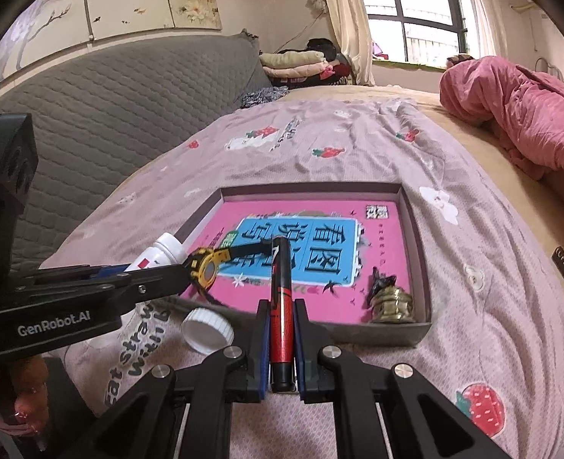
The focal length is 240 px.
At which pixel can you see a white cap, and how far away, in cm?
(208, 328), 18.6 cm

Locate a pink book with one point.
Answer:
(316, 246)

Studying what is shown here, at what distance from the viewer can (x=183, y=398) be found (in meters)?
0.06

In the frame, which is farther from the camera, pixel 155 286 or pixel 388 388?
pixel 155 286

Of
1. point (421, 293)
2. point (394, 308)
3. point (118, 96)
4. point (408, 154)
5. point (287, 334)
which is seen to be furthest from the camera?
point (118, 96)

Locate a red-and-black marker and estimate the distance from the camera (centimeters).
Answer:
(280,304), 10.4 centimeters

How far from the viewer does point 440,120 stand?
66.0 centimetres

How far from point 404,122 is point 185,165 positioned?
2.080 feet

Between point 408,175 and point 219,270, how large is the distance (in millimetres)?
344

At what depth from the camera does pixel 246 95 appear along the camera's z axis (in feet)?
4.32

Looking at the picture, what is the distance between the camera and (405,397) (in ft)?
0.16

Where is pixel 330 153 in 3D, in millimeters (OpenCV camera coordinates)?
(106, -169, 489)

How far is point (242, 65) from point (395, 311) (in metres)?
1.68

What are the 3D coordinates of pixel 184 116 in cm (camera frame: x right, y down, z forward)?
(-43.4, -51.4, 90.4)

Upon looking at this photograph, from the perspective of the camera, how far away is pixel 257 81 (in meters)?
1.46

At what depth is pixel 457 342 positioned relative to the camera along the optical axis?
0.478 feet

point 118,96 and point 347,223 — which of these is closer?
point 347,223

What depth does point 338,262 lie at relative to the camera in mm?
248

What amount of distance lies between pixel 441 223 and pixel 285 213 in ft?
0.73

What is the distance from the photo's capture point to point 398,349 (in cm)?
16.0
